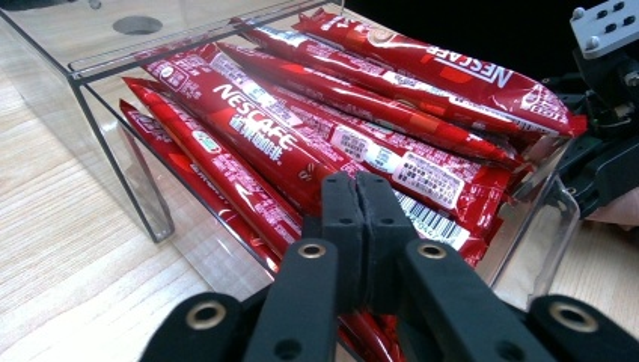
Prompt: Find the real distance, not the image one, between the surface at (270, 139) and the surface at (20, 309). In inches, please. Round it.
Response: 6 inches.

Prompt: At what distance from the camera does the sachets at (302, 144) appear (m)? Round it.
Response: 0.12 meters.

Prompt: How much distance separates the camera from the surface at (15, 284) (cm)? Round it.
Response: 17 centimeters.

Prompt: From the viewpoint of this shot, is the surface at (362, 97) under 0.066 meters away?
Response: No.

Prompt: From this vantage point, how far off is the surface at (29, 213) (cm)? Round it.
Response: 20 centimeters.

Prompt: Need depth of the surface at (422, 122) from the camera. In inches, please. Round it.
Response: 5 inches.

